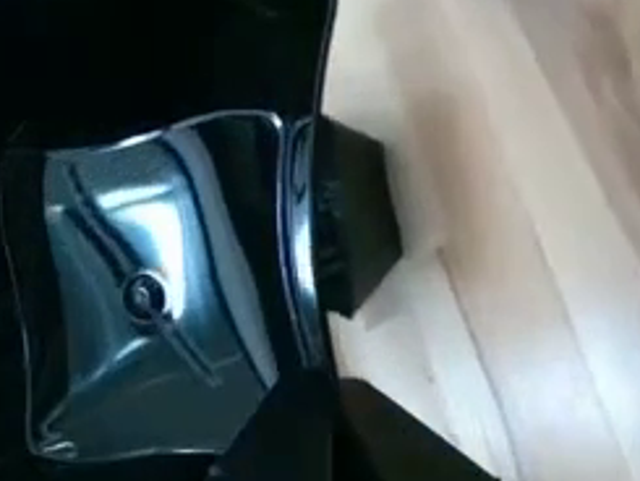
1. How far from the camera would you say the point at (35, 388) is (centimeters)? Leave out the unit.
14.0
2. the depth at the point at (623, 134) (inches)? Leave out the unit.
10.1
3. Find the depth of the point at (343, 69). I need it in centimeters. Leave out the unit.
38.9
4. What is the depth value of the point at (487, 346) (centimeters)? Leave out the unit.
32.9
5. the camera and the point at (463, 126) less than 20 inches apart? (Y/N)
Y
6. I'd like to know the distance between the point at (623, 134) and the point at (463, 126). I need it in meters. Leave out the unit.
0.073
